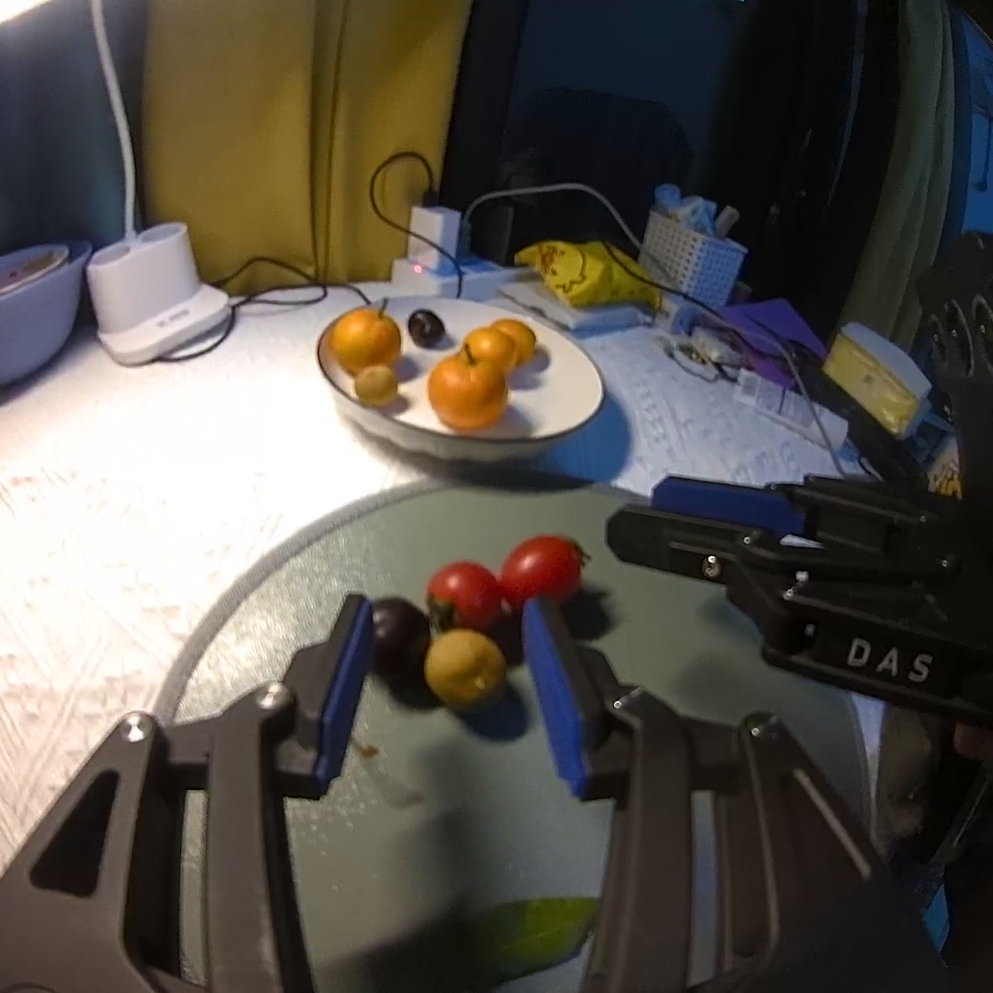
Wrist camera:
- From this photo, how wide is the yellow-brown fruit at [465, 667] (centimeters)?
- Roughly 2.6 cm.
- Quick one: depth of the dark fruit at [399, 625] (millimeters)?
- Roughly 146 mm.
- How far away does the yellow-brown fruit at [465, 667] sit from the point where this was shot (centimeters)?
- Roughly 13.8 cm.
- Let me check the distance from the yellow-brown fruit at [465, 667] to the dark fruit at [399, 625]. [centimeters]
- Roughly 2.5 cm.
